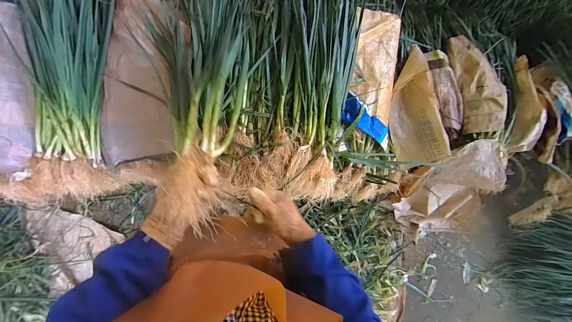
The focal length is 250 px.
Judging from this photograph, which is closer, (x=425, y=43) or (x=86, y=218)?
(x=425, y=43)

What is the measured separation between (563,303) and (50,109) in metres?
2.621

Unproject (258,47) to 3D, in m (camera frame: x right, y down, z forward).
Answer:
(-0.078, -0.325, 0.706)

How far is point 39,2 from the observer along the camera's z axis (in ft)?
2.277

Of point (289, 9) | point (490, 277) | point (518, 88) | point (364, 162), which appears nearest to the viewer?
point (289, 9)

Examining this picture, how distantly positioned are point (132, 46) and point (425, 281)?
182.3 centimetres

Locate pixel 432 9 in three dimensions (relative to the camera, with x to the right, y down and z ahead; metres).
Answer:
(0.722, -0.741, 1.199)

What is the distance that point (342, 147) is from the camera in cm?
79.3

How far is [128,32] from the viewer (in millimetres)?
712

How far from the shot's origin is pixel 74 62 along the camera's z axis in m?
0.706

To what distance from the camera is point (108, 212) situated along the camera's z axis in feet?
4.355

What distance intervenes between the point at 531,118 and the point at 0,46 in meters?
1.886

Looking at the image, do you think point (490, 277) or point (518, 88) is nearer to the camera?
point (518, 88)

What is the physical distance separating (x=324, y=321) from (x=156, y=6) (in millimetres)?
874

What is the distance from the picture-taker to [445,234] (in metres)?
1.413

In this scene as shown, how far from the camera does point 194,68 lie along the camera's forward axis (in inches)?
23.65

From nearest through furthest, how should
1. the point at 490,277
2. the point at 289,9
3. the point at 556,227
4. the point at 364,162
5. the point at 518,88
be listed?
the point at 289,9, the point at 364,162, the point at 518,88, the point at 556,227, the point at 490,277

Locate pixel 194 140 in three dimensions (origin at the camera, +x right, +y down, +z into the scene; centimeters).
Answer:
(-16.2, -3.7, 43.5)

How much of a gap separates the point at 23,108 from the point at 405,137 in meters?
1.301

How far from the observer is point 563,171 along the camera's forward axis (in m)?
1.064

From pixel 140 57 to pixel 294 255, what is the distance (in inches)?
26.76

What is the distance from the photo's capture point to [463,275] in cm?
148.8
